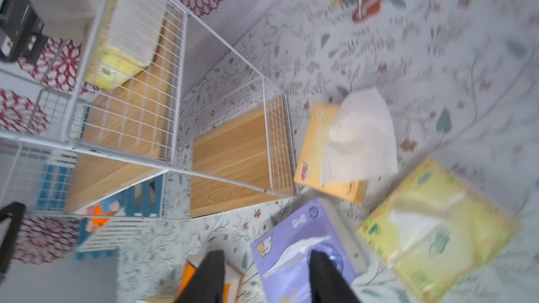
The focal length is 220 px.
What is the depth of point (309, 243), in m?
0.289
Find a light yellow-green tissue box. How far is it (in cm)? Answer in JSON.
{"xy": [436, 230], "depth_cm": 23.3}
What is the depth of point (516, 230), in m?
0.211
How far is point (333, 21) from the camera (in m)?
0.437
